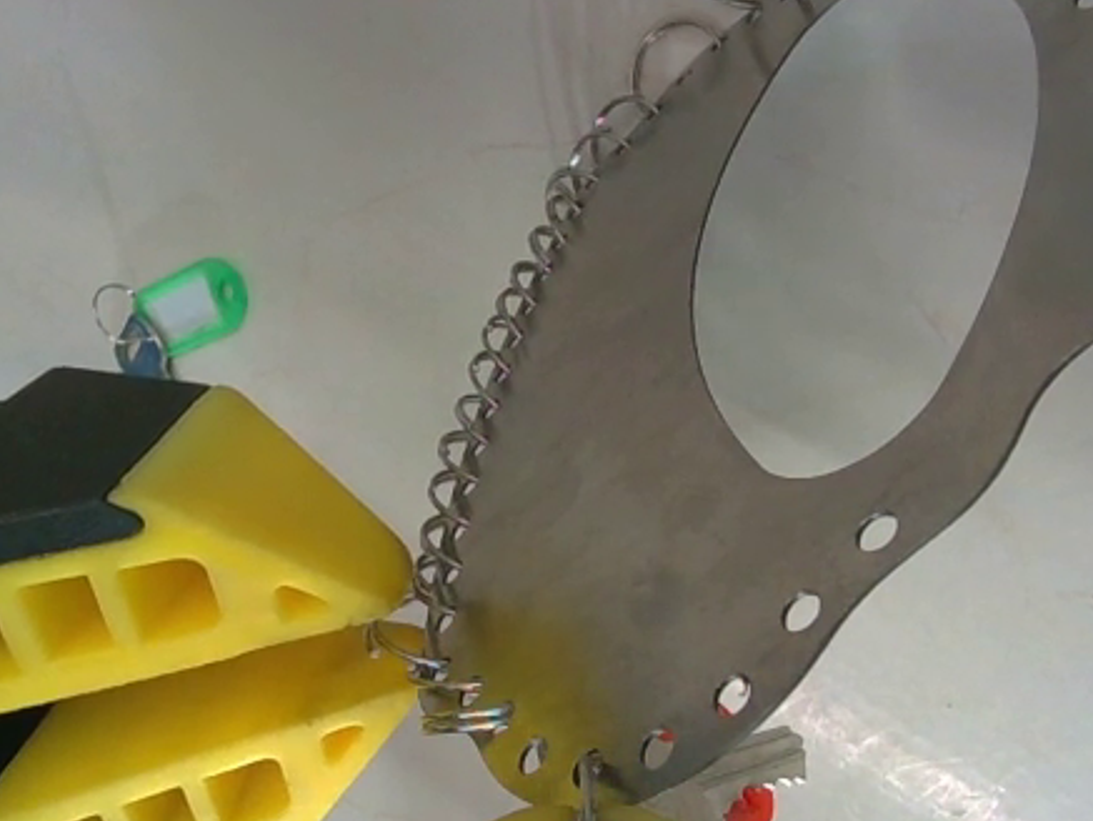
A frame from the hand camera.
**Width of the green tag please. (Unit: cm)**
My estimate is 2.4cm.

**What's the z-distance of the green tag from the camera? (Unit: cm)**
Approximately 29.3cm.

